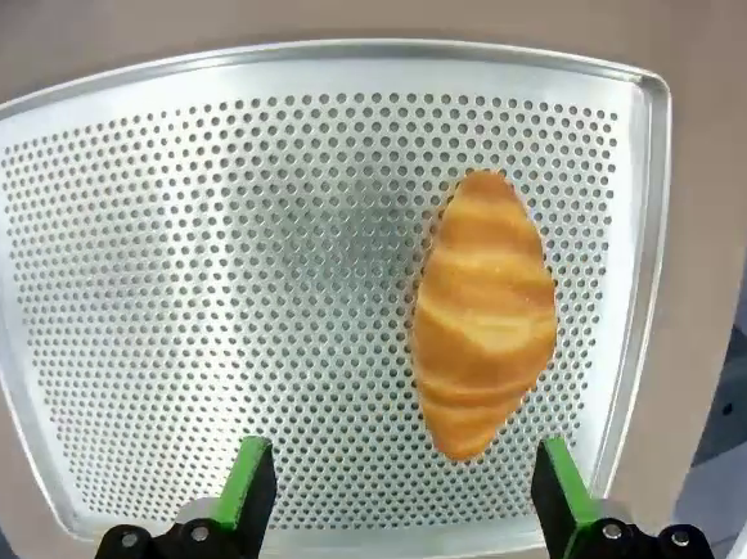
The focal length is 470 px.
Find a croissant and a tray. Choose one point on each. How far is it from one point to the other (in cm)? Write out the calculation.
Croissant: at (482, 315), depth ~ 19.1 cm
Tray: at (185, 256), depth ~ 21.8 cm
Offset across the image ~ 14.7 cm
Depth offset = 21.8 - 19.1 = 2.7 cm
Straight-line distance = sqrt(offset across the image**2 + depth offset**2) = sqrt(14.7**2 + 2.7**2) = 14.9 cm
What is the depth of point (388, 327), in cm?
23.9
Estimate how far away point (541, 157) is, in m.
0.217
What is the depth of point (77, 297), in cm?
21.9
